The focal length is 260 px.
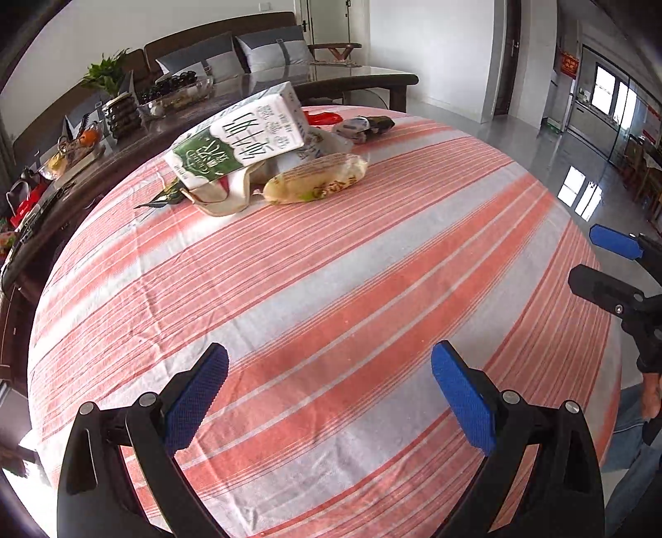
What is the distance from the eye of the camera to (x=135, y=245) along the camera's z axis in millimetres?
190

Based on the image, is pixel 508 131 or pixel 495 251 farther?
pixel 508 131

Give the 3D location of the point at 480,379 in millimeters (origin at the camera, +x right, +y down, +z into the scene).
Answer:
(55, 37, 76)

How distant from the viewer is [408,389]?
0.11 metres

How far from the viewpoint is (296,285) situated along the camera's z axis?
0.495 feet

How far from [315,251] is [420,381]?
10.3 centimetres

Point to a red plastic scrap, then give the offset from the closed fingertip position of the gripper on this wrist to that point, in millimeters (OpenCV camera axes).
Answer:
(325,119), offset (-5, -205, 105)

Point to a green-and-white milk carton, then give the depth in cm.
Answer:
(244, 133), 15.8 cm

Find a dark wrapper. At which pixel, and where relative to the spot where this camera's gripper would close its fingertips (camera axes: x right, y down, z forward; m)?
[368, 126], offset (0.044, -0.204, 0.118)

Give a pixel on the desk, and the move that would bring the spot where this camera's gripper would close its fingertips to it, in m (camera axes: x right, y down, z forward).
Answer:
(372, 290), offset (0.025, -0.027, 0.015)

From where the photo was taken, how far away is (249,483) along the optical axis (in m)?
0.08

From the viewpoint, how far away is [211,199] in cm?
20.6

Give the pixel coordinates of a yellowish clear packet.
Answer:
(317, 178)

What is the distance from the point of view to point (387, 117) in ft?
0.94

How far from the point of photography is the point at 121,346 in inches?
4.94

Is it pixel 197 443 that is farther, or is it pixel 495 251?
pixel 495 251

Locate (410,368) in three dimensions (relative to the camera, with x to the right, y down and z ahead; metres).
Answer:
(0.040, 0.045, 0.116)

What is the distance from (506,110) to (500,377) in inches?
146.18

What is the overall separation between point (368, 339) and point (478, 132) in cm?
223.6

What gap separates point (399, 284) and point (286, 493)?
0.422 ft

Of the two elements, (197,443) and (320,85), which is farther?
(320,85)

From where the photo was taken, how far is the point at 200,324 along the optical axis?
5.35 inches
